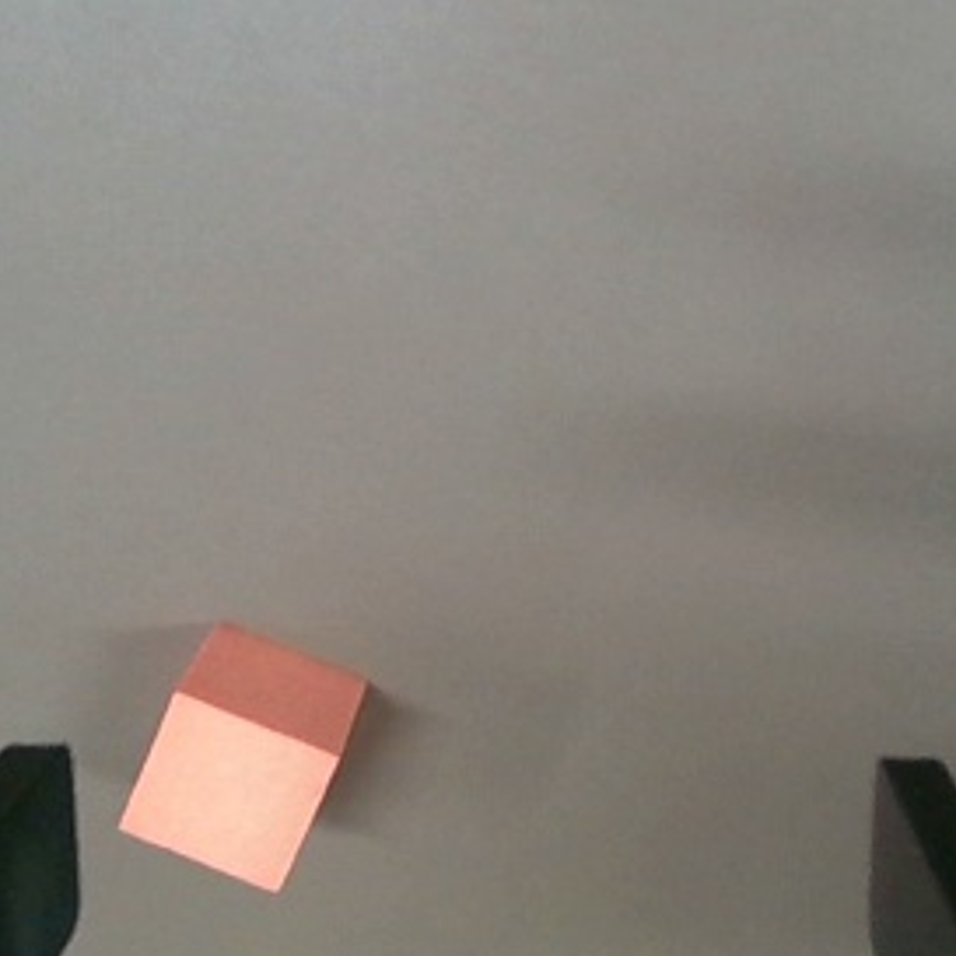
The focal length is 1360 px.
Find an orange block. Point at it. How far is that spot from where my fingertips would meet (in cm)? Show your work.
Where the fingertips would meet: pixel (475, 829), depth ≈ 16.4 cm
Orange block: pixel (257, 723), depth ≈ 47.7 cm
Forward = object depth - fingertip depth = 47.7 - 16.4 = 31.3 cm
Right of the fingertips ≈ -9.6 cm
Down from the fingertips ≈ 8.1 cm
Straight-line distance = √(forward² + right² + down²) = √(31.3² + (-9.6)² + 8.1²) = 33.7 cm
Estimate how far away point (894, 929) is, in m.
0.138
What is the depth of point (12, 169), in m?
0.491
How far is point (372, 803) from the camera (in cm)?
54.1
